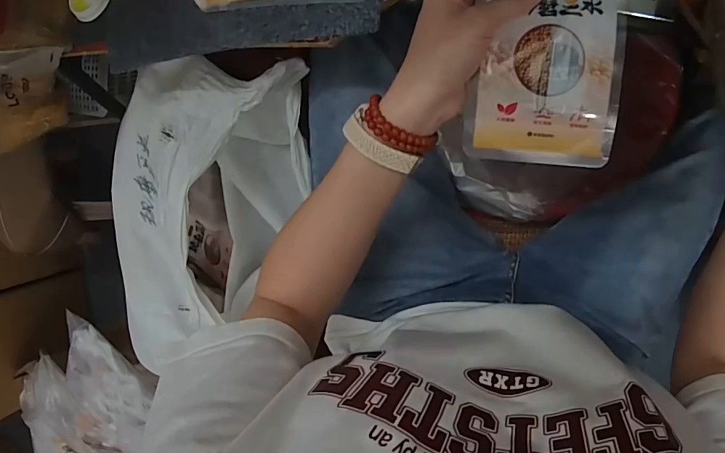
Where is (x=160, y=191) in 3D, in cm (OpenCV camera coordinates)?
(-23.6, -3.2, 48.2)

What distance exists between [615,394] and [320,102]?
1.255 feet

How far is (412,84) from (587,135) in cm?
13.1

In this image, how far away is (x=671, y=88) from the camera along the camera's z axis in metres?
0.436

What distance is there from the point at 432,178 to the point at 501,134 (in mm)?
178

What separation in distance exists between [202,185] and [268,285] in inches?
12.69

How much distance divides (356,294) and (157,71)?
33.8cm

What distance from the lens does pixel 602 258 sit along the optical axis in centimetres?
43.9

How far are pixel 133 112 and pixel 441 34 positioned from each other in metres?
0.383

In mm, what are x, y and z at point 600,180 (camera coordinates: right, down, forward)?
(283, -50, 479)

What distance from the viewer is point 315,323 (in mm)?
361

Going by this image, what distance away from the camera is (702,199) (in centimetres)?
39.0

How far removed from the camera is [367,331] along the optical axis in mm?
464

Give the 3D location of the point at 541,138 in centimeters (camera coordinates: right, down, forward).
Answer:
(12.5, -6.1, 29.3)

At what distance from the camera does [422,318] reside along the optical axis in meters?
0.412

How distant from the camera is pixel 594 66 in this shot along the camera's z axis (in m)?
0.258

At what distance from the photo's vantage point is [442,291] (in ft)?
1.528

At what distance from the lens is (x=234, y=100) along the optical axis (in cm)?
45.9
